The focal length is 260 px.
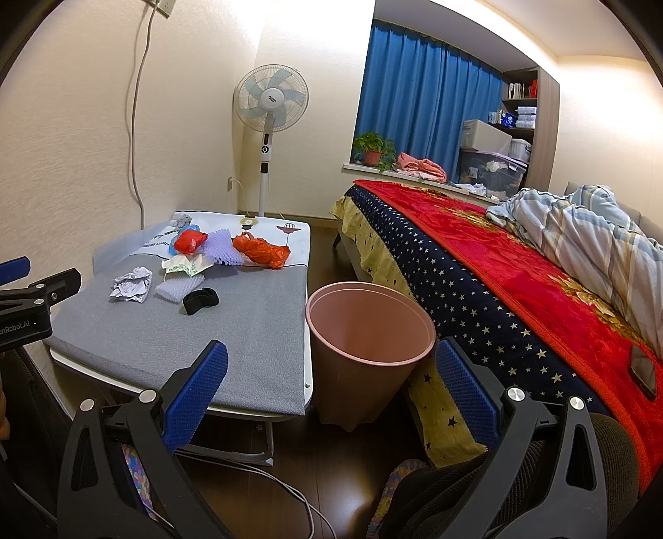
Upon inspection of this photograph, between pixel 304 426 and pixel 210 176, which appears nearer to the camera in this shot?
pixel 304 426

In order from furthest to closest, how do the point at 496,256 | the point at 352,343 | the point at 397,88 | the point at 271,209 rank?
1. the point at 397,88
2. the point at 271,209
3. the point at 352,343
4. the point at 496,256

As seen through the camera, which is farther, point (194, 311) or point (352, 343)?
point (352, 343)

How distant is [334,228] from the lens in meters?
1.936

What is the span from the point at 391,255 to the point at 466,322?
0.332 meters

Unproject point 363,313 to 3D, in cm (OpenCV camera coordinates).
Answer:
(7.4, 9.5, 58.0)

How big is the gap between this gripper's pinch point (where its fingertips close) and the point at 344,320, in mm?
458

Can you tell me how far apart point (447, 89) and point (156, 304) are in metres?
2.971

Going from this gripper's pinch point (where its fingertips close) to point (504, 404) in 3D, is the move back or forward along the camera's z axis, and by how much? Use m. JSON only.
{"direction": "back", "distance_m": 0.070}

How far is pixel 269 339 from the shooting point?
353mm

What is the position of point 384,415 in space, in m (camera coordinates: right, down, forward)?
(0.136, 0.367, 0.572)

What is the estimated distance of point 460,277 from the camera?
0.402 meters

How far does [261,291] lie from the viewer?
0.464m

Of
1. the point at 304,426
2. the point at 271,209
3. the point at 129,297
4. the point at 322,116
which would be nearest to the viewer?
the point at 129,297

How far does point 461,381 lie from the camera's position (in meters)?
0.082

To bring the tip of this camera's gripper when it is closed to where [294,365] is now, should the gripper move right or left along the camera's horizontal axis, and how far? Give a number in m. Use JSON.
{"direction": "left", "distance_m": 0.049}

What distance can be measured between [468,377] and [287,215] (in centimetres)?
185.7

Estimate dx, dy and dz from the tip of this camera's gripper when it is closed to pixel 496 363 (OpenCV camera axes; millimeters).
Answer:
(226, 90, 153)

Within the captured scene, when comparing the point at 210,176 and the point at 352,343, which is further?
the point at 210,176

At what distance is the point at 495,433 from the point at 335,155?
1.857m

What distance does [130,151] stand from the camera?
0.429 meters

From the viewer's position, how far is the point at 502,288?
33.1cm

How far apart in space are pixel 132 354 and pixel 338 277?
1102 mm

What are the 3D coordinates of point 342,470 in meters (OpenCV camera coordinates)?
(0.023, 0.428, 0.428)

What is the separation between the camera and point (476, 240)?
523 mm

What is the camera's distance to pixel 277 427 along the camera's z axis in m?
0.507

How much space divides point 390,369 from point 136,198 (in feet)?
2.333
